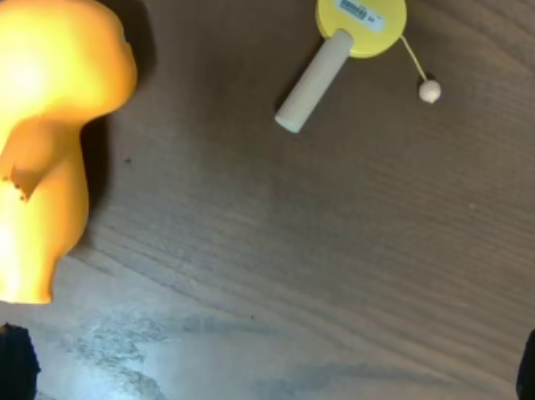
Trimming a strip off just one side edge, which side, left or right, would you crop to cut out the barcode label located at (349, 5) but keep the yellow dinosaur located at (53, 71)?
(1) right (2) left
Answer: 1
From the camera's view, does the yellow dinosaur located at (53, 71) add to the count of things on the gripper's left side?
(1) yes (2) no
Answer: 1
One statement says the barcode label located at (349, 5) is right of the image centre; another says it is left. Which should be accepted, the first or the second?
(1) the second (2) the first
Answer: 2
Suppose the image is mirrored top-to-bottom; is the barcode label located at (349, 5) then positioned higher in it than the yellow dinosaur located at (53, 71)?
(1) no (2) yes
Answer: 1
